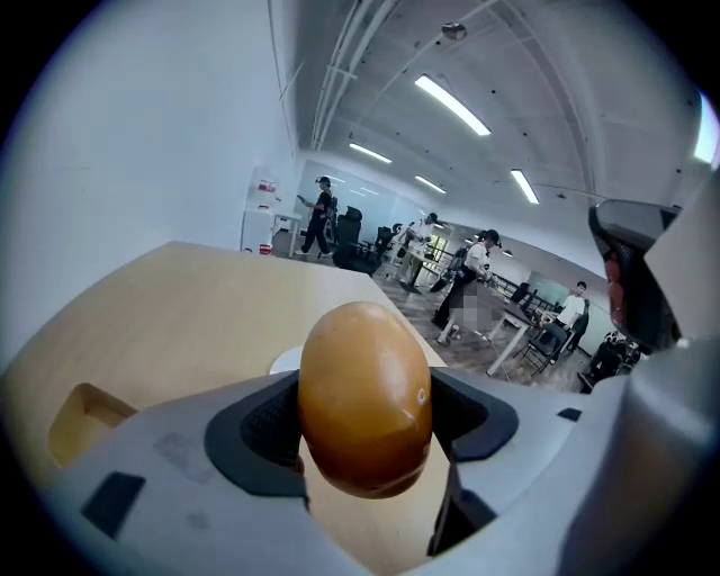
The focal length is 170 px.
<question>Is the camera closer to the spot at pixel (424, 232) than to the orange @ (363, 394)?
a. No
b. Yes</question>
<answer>a</answer>
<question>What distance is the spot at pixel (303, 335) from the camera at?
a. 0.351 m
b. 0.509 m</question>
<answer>a</answer>
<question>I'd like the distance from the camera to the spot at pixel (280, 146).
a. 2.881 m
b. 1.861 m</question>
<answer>b</answer>
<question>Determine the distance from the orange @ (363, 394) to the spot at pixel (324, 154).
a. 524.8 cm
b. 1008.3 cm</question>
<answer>a</answer>
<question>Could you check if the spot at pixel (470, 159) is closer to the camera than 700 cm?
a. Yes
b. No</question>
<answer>a</answer>
